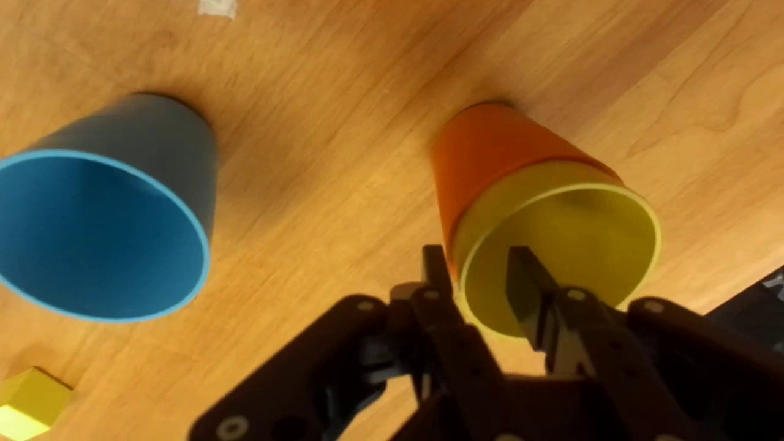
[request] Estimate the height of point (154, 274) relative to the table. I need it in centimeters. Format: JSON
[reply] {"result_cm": 6.2}
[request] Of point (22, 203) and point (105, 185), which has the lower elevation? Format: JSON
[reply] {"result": "point (105, 185)"}
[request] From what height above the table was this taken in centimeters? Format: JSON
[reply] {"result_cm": 22.2}
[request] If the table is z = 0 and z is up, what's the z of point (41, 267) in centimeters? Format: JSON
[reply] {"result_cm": 7.3}
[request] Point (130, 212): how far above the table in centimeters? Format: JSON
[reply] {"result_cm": 2.2}
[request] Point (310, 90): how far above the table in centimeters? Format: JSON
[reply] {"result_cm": 0.0}
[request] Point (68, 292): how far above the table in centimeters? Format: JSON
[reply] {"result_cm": 7.7}
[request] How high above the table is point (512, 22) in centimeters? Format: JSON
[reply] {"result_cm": 0.0}
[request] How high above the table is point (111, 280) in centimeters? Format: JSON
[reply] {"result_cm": 6.6}
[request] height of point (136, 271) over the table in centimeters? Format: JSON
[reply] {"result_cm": 5.9}
